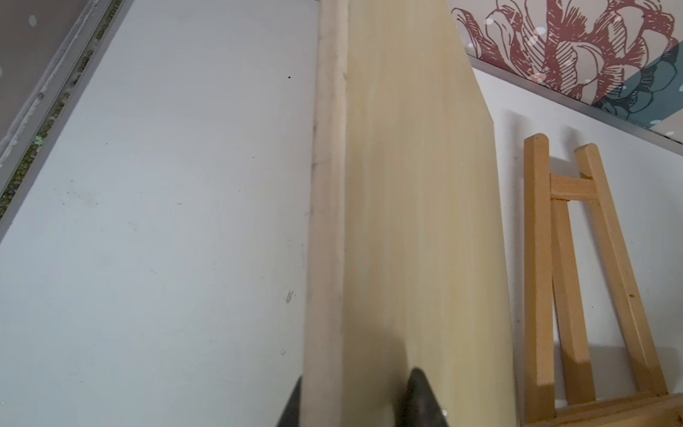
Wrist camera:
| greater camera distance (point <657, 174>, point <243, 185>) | point <657, 174> |
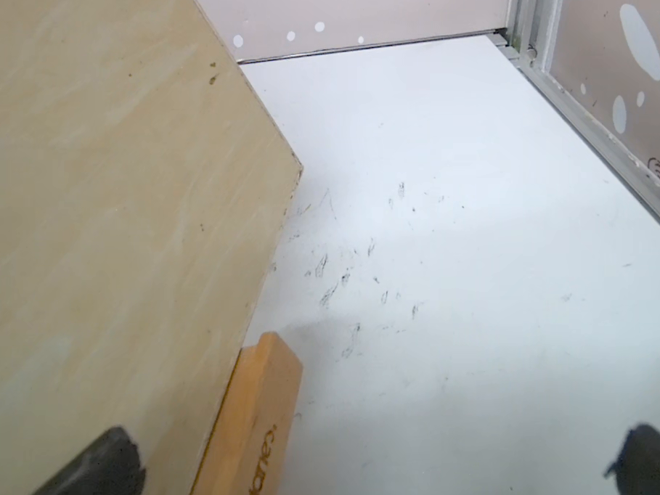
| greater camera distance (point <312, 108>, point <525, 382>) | point <312, 108> |
